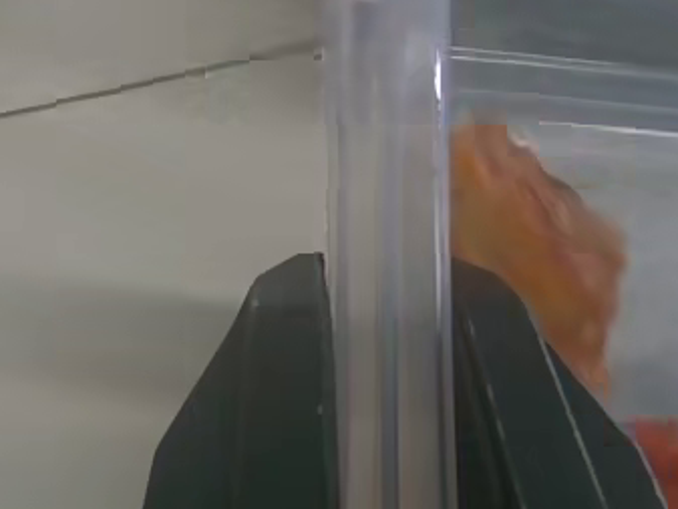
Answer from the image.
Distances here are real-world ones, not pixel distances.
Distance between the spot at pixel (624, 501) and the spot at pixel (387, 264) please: 3.0 cm
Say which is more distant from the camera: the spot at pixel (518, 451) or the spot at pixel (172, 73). the spot at pixel (172, 73)
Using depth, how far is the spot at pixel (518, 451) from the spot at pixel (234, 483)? 2.2 cm
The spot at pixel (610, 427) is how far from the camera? 6.9 cm
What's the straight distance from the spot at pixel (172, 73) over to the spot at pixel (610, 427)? 18.1 cm
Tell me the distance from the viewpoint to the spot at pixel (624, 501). 6.3 cm
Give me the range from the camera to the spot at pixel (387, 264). 8.0 cm
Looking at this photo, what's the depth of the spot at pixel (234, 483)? 6.2 cm
